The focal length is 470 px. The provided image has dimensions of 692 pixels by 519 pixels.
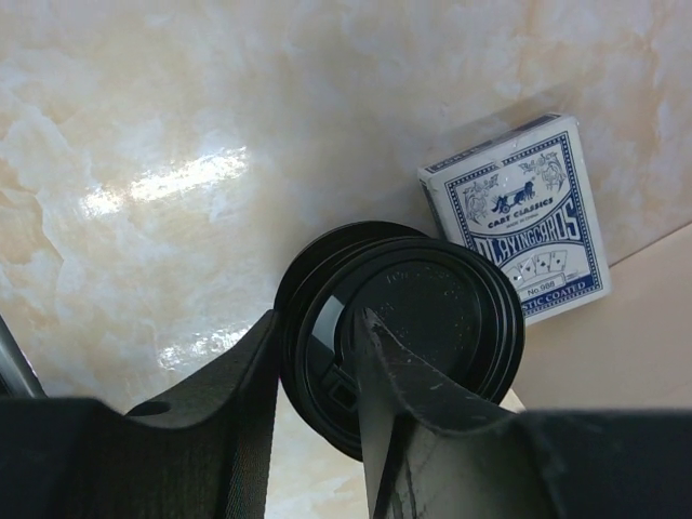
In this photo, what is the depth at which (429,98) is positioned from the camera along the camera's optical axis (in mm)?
208

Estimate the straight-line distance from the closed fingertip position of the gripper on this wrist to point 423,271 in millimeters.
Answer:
50

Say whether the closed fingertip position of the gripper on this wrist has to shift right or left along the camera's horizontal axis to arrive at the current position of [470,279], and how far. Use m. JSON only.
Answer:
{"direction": "right", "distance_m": 0.057}

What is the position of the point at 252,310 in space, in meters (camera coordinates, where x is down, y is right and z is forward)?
(0.026, -0.048, 0.236)

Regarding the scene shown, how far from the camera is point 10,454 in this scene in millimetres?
30

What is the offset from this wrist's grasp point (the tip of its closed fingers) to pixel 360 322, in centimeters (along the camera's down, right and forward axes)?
(-0.1, 1.4, -1.1)

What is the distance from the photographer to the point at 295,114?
20.4 cm

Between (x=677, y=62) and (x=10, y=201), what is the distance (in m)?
0.306

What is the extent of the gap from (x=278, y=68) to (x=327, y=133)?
0.034 metres

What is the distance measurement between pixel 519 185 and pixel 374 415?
143mm

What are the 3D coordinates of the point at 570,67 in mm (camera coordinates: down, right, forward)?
(-84, 98, 210)

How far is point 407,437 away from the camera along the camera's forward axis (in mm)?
67

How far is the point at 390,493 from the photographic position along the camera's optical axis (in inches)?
3.15

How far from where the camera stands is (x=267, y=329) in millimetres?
122

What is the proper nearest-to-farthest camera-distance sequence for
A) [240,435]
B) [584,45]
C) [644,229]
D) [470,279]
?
1. [240,435]
2. [470,279]
3. [584,45]
4. [644,229]

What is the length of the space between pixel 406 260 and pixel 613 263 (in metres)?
0.137

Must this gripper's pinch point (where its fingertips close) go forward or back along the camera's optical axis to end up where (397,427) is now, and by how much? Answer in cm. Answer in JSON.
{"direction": "back", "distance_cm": 7.5}

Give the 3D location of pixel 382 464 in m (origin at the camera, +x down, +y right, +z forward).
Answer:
(0.039, 0.007, 0.088)

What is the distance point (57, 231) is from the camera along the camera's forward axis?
210mm

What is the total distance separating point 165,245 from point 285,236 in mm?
58

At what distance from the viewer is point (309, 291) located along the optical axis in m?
0.173

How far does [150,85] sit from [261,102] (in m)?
0.047

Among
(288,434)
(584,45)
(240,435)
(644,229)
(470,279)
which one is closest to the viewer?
(240,435)

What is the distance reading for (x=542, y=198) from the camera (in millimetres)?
210

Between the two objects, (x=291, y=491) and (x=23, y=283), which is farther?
(x=291, y=491)

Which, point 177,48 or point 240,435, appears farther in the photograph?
point 177,48
